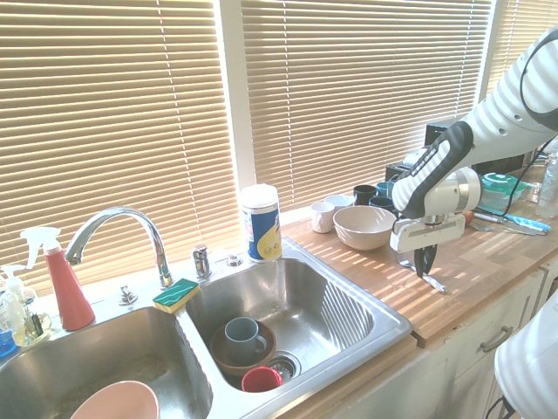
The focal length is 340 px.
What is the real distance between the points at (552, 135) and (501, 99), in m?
0.091
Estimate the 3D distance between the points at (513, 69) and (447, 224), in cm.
46.6
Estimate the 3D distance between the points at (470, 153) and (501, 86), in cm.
10.4
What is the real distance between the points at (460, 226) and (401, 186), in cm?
28.3
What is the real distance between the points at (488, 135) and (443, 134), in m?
0.074
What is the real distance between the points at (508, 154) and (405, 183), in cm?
18.9
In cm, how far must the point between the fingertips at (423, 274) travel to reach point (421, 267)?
3.9
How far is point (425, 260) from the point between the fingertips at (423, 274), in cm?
5.4
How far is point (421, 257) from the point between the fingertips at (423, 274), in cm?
6.9
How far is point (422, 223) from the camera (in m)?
0.828
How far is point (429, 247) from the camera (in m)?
0.875
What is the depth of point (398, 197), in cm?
70.7
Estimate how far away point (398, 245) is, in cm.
83.1
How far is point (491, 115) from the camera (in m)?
0.508
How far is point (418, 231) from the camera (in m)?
0.836
